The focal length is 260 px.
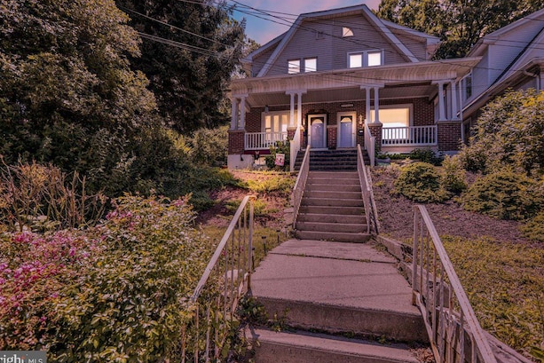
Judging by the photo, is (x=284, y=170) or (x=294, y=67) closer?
(x=284, y=170)

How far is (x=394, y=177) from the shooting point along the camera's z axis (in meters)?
8.55

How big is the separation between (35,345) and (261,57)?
16.6 metres

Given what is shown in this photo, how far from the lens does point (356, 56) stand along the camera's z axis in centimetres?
1407

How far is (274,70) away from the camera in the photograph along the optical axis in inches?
584

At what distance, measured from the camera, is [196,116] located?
1266 cm

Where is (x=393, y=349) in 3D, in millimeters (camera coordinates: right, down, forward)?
(1090, 1506, 2350)

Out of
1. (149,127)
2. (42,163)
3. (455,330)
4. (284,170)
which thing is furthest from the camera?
(284,170)

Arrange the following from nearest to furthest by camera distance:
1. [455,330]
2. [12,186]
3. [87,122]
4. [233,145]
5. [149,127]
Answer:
1. [455,330]
2. [12,186]
3. [87,122]
4. [149,127]
5. [233,145]

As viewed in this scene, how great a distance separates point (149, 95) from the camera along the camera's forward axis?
23.6 feet

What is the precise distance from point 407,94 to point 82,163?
14.1 metres

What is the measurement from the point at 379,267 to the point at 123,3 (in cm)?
1223

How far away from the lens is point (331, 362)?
7.44ft

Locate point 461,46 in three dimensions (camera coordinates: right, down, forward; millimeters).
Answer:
(15236, -10886, 21178)

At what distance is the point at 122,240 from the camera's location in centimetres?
224

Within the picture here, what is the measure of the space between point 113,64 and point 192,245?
237 inches

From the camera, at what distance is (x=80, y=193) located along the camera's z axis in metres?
5.02

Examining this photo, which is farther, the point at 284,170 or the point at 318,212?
the point at 284,170

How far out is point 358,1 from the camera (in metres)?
13.6

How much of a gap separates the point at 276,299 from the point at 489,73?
17827mm

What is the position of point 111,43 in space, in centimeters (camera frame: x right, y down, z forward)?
(-389, -335, 624)

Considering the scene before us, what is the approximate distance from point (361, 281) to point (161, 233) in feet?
8.32
